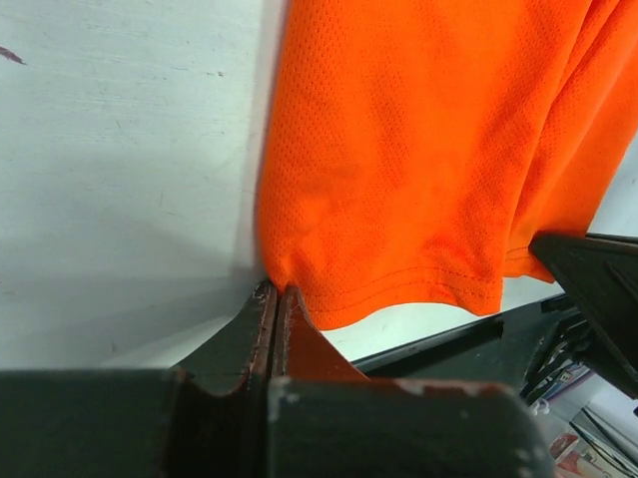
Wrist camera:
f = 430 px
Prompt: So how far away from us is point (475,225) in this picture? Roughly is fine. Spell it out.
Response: one hundred eighty-nine millimetres

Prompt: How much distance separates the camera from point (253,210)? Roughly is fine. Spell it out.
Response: one hundred thirty millimetres

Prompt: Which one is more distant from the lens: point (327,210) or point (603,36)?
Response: point (603,36)

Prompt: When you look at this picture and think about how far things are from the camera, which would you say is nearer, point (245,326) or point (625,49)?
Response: point (245,326)

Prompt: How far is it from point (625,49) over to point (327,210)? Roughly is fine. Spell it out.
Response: one hundred fifty-six millimetres

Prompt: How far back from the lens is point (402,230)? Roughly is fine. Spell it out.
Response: one hundred seventy-one millimetres

